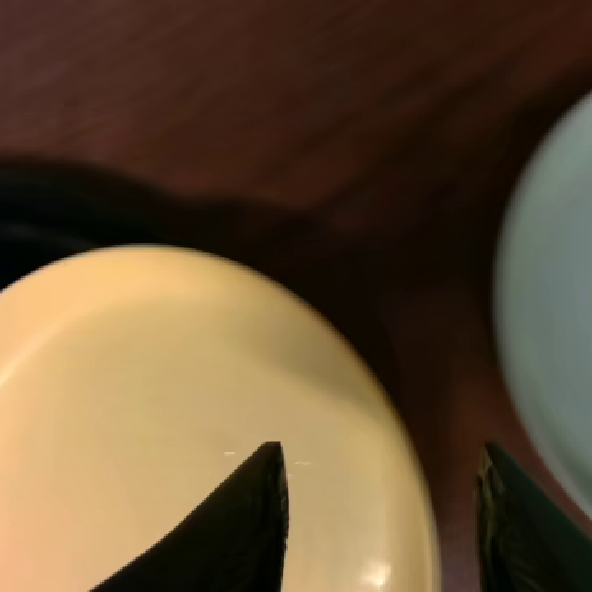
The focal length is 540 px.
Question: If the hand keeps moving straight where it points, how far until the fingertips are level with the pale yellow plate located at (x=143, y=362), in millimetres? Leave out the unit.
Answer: 100

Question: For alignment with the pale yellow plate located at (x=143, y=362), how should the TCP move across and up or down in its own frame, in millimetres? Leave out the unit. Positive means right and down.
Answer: (-88, 36)

